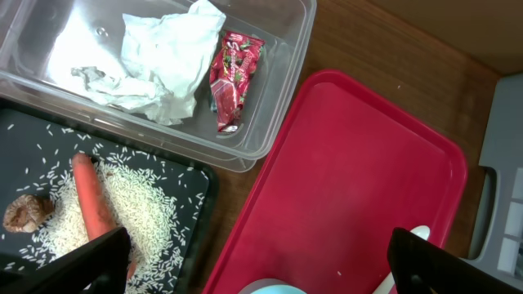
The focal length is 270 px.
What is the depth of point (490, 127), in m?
0.433
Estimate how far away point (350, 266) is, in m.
0.367
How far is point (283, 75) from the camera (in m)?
0.347
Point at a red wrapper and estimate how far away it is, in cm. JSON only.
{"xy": [234, 62], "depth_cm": 32.5}
